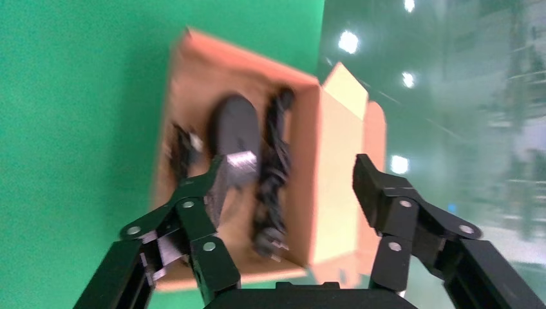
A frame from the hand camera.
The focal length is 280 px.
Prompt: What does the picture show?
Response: A black two-fingered gripper is over a cardboard box holding a dark rounded object, a bundled black cable and other small dark items, on a green surface.

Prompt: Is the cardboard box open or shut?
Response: Open

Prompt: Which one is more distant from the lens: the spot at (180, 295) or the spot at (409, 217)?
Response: the spot at (180, 295)

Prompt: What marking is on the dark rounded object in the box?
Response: It has a pale, label-like patch near one end.

